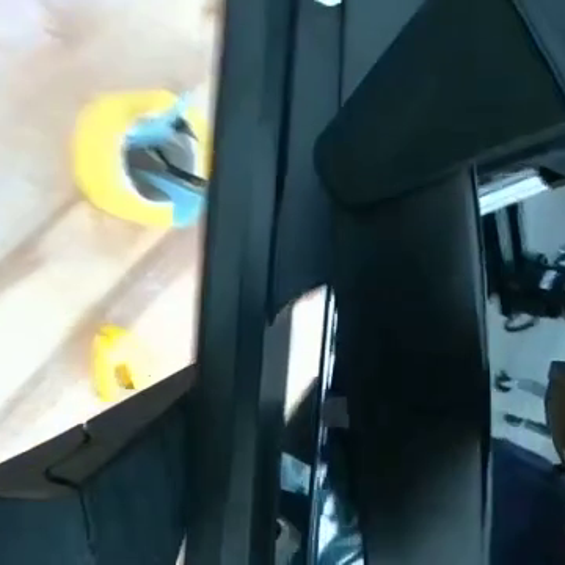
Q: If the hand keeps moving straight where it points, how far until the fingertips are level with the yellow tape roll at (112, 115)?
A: I'd say 13.4 cm.
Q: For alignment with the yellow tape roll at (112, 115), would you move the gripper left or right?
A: I'm going with left.
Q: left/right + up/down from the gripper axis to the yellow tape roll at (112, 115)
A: It's 10.5 cm left and 5.1 cm up.
